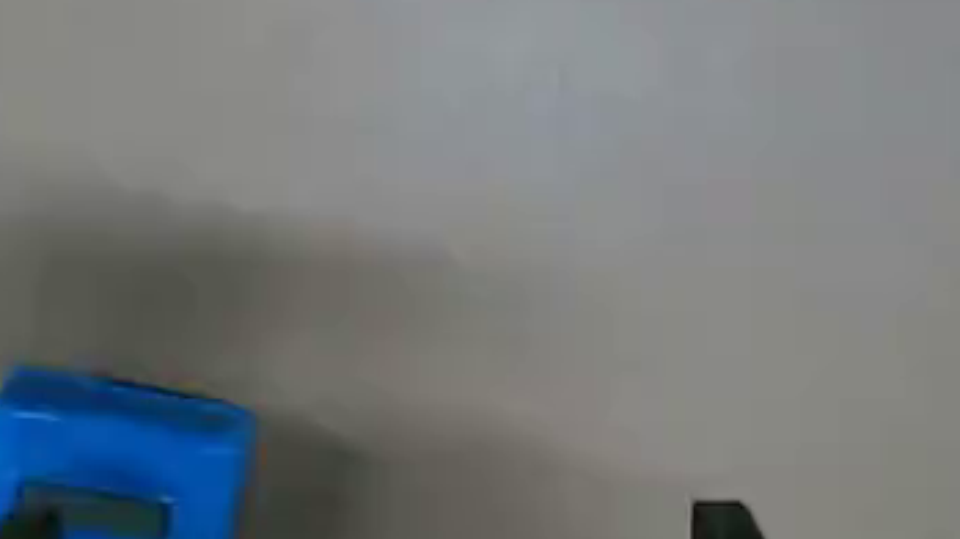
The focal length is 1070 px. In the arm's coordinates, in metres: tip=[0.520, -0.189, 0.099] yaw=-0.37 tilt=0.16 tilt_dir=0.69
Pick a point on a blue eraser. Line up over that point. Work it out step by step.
Blue eraser: at (141, 466)
Going straight down, the gripper lands at: (380, 385)
Gap right in the picture ≈ -0.048 m
Gap up in the picture ≈ -0.009 m
Picture right, in the arm's axes = (cos(yaw), sin(yaw)) = (cos(-0.37), sin(-0.37)) = (0.932, -0.362)
Picture up, in the arm's axes = (-sin(yaw), cos(yaw)) = (0.362, 0.932)
Move = gap right × picture right + gap up × picture up = -0.048 × (0.932, -0.362) + (-0.009) × (0.362, 0.932) = (-0.048, 0.009) m
New position = tip + move = (0.520, -0.189) + (-0.048, 0.009) = (0.472, -0.180) m
Length of the move = √((-0.048)² + 0.009²) = 0.049 m
Lined up before moving (within 0.02 m)? 0.049 ≥ 0.02, so no
